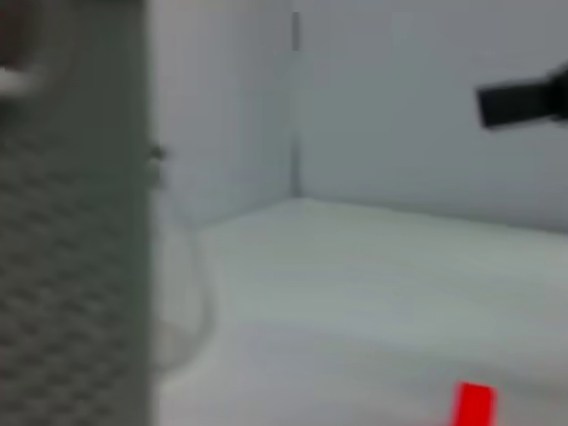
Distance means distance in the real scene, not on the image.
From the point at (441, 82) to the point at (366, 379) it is 454 millimeters.
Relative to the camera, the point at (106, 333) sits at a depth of 254 millimeters.
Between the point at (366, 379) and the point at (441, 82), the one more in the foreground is the point at (366, 379).
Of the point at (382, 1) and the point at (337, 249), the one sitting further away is the point at (382, 1).
